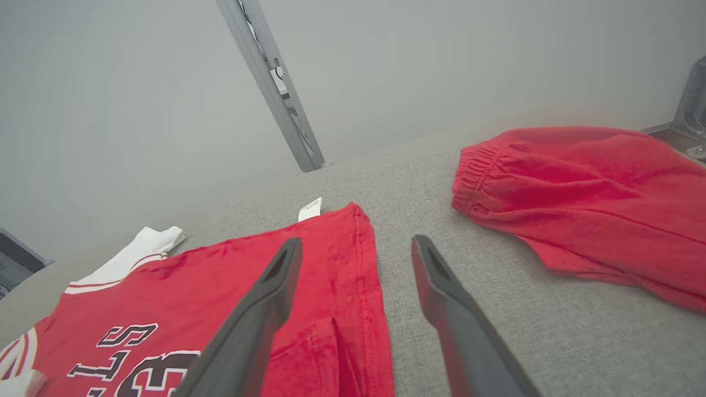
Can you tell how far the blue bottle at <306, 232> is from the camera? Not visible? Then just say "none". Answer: none
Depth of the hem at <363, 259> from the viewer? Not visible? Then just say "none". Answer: about 22.9 cm
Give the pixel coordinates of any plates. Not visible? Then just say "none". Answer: none
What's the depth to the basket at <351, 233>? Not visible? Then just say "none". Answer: none
